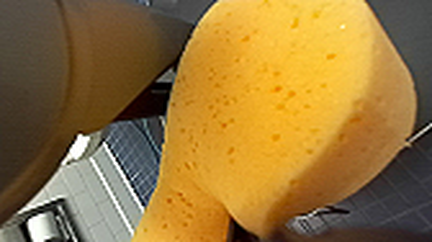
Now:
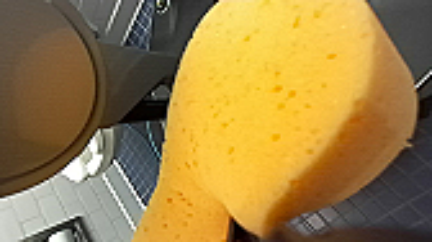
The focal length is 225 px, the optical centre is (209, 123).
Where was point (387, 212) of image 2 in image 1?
[390, 216]
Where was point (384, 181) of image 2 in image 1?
[392, 185]
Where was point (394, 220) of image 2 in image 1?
[397, 224]
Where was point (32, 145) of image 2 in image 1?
out of view
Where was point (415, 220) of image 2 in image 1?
[419, 226]
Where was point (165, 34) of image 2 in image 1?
[166, 4]
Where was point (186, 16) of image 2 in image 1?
out of view
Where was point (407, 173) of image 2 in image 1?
[418, 179]
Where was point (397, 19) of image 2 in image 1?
out of view
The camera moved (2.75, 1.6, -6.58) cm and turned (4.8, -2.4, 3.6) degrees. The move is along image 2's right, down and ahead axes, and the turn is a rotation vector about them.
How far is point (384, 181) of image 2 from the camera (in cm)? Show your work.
Match in image 1: (392, 185)
Lens distortion: small
With the camera's turn undone = (392, 185) rotated by (-4.8, 2.4, -3.6) degrees = (418, 196)
Disparity in x = 418 - 384 = 34 px
Pixels from centre = 418 - 209 = 209 px
Depth = (focal length · move right - pixels from centre · move ahead) / disparity = (225 · 2.75 - 209 · (-6.58)) / 34 = (618.75 - (-1375.22)) / 34 = 1993.97 / 34 = 58.6 cm
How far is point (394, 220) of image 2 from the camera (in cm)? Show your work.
Match in image 1: (397, 224)
Lens distortion: small
With the camera's turn undone = (397, 224) rotated by (-4.8, 2.4, -3.6) degrees = (429, 239)
Disparity in x = 429 - 394 = 35 px
Pixels from centre = 429 - 209 = 220 px
Depth = (focal length · move right - pixels from centre · move ahead) / disparity = (225 · 2.75 - 220 · (-6.58)) / 35 = (618.75 - (-1447.6)) / 35 = 2066.35 / 35 = 59.0 cm
